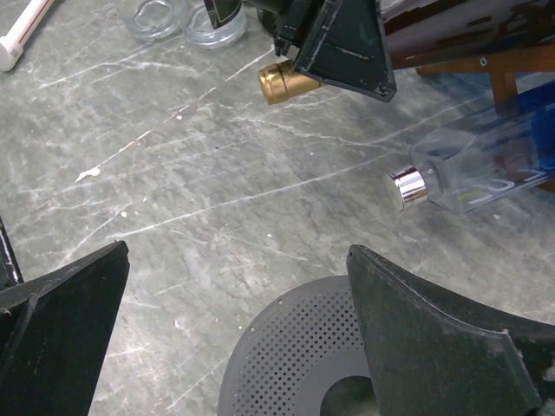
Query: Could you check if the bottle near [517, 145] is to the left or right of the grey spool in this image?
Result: Right
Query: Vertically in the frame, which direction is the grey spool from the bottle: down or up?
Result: Down
